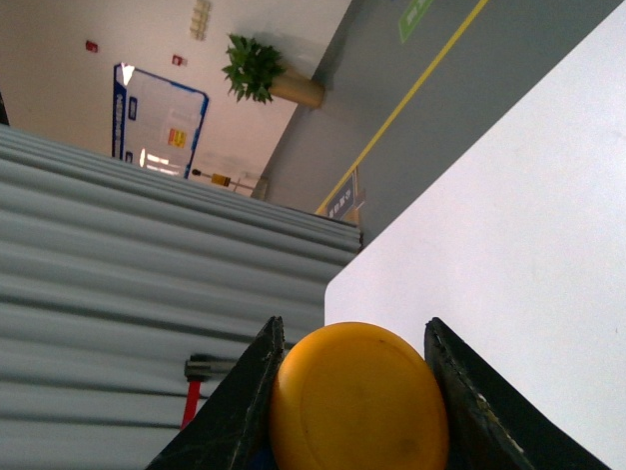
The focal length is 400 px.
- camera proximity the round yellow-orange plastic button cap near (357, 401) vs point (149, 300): round yellow-orange plastic button cap near (357, 401)
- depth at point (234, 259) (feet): 6.5
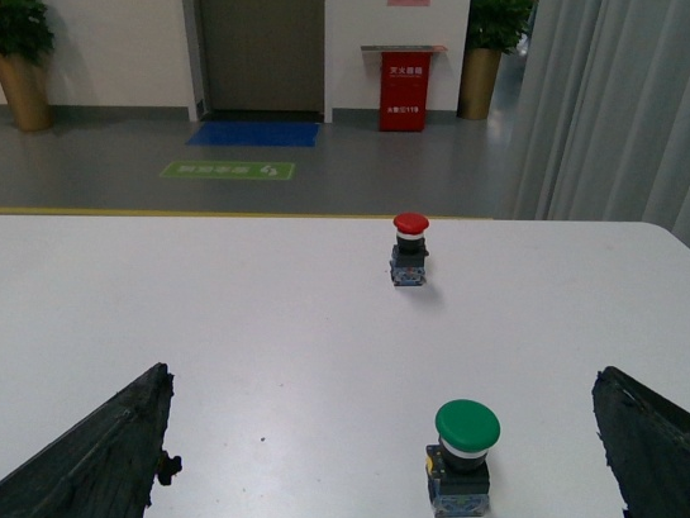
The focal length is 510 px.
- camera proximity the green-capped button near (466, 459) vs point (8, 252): green-capped button near (466, 459)
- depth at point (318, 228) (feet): 2.2
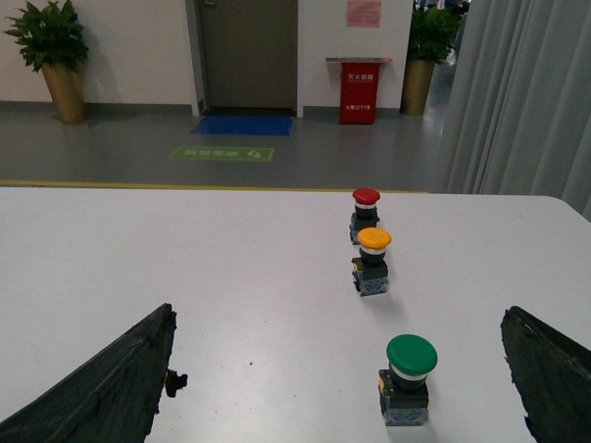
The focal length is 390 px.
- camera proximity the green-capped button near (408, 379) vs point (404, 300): green-capped button near (408, 379)
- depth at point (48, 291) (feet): 1.5
